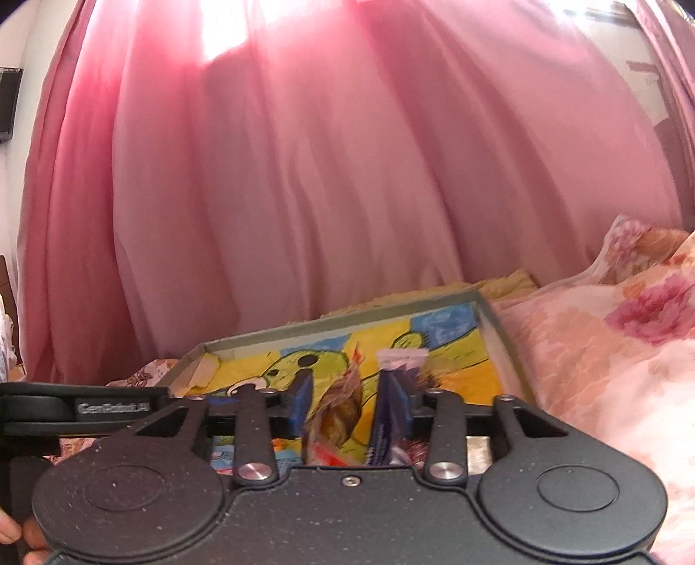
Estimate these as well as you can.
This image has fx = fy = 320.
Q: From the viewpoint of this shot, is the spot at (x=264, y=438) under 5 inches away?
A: Yep
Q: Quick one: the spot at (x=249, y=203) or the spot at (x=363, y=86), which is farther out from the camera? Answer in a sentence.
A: The more distant is the spot at (x=249, y=203).
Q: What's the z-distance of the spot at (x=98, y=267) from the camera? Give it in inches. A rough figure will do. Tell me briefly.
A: About 19 inches.
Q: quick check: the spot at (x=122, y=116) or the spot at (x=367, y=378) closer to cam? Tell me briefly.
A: The spot at (x=367, y=378), it seems.
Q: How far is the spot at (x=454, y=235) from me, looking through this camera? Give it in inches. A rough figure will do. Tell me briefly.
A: About 18 inches.
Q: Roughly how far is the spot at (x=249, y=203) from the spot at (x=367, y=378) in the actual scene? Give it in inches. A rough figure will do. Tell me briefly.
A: Looks like 14 inches.
